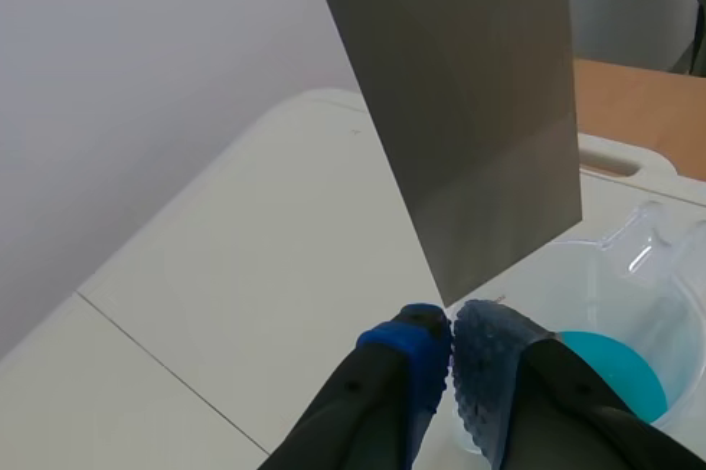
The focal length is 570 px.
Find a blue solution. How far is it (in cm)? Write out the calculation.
Location: (614, 361)
Opposite edges: (584, 331), (664, 412)
Size in pixels = √((664 - 584)² + (412 - 331)²) = 114 px
Real size ≈ 5.1 cm
Distance = focal length · real size / size in pixels = 570 · 5.1 / 114 = 25.5 cm
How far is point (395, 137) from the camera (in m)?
0.111
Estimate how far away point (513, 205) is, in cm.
13.4
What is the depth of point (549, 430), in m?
0.093
